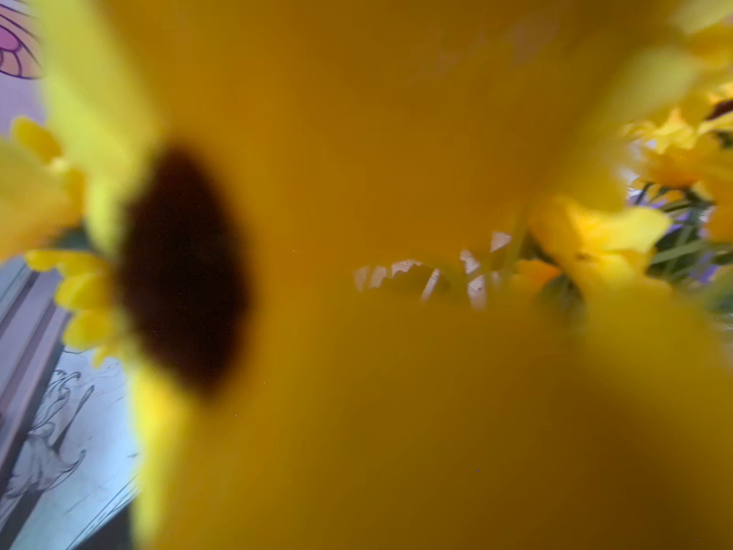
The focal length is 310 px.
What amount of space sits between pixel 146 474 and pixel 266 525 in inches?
0.84

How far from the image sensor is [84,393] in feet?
0.653

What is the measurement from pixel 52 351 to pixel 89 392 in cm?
5.7

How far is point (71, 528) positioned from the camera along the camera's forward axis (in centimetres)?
14.9

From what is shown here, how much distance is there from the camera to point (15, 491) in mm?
162

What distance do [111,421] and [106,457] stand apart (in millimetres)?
20

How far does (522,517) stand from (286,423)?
0.034m

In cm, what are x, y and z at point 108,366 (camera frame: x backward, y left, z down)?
(-21.2, 17.3, 5.7)

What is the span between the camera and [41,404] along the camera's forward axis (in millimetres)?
196

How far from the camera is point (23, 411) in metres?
0.193

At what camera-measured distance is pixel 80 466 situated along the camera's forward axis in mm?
168

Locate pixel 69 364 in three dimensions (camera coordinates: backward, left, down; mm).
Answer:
(-215, 202, 56)

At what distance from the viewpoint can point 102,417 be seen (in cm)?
18.7

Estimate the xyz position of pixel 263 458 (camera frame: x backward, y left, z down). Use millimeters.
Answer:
(-44, 15, 24)

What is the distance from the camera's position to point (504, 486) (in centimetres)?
4.1

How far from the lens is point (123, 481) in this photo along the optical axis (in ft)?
0.527
